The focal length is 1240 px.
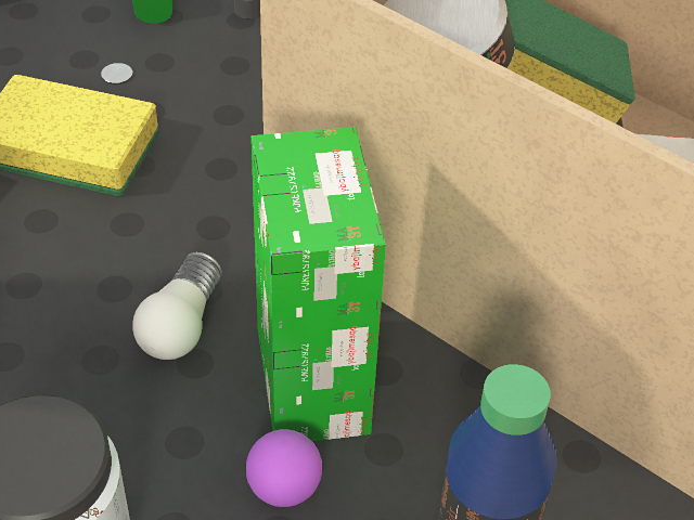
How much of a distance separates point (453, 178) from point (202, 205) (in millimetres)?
236

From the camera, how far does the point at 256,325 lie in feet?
2.599

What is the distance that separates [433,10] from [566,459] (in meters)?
0.279

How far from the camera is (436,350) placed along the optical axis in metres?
0.783

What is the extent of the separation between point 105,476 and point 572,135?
283mm

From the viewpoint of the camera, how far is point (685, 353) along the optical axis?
650mm

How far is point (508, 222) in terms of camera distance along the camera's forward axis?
2.238 feet

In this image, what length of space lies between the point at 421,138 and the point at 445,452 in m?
0.187

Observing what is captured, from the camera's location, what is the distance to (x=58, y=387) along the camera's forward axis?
0.755 meters

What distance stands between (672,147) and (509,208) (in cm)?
18.5

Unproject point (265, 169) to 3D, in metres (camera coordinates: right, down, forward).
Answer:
(-0.043, -0.047, 0.649)

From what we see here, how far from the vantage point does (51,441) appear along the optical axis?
612 mm

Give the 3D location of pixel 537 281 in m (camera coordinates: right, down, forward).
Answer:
(0.107, 0.012, 0.695)

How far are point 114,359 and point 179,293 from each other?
6.0 centimetres

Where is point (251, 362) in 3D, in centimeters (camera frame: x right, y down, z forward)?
(-6.0, 6.4, 77.2)

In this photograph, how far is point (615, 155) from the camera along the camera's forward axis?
602mm

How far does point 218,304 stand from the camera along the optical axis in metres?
0.803

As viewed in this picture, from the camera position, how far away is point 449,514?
2.009 feet
